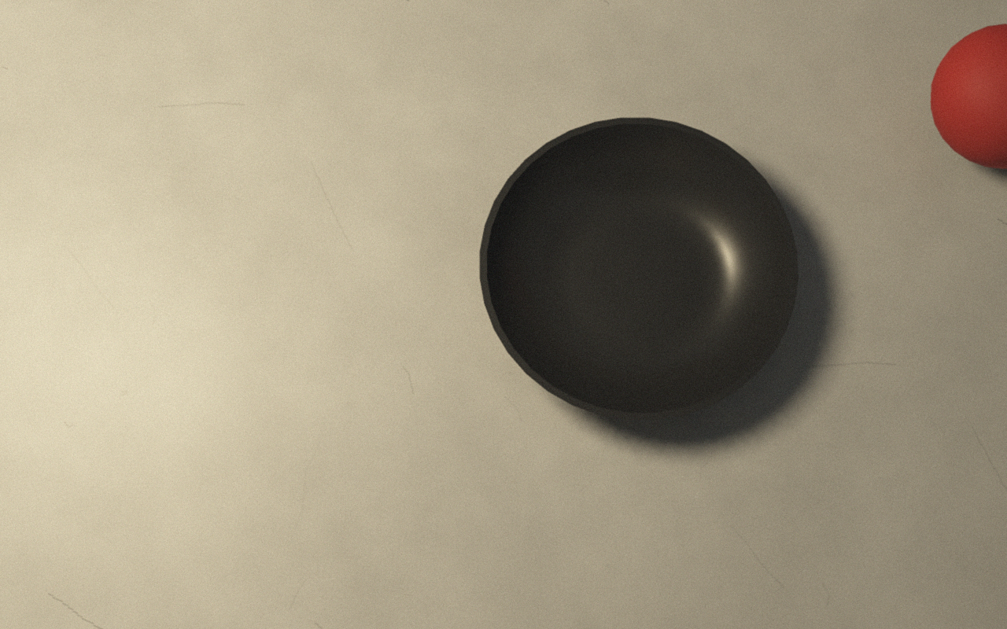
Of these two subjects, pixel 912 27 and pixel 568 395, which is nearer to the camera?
pixel 568 395

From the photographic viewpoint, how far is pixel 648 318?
688 millimetres

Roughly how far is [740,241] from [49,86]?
30.7 cm

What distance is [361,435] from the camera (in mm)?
678

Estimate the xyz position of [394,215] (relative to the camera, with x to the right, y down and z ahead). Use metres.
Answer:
(-0.046, -0.042, 0.705)

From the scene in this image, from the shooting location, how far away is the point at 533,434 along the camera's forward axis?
0.678 meters

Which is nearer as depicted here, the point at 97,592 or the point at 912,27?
the point at 97,592

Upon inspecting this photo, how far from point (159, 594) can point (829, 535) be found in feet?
0.884

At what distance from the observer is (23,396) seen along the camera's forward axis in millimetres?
683

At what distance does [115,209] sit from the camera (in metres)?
0.706

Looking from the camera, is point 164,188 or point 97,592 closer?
point 97,592

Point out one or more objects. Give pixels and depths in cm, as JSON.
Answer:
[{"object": "bowl", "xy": [638, 268], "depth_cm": 69.4}]

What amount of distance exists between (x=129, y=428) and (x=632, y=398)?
8.11 inches

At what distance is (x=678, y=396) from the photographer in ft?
2.182

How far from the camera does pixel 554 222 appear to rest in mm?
697

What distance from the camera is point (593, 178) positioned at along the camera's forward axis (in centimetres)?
69.9

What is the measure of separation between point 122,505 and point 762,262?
28.0 cm

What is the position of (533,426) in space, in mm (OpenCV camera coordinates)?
(12, 46, 679)
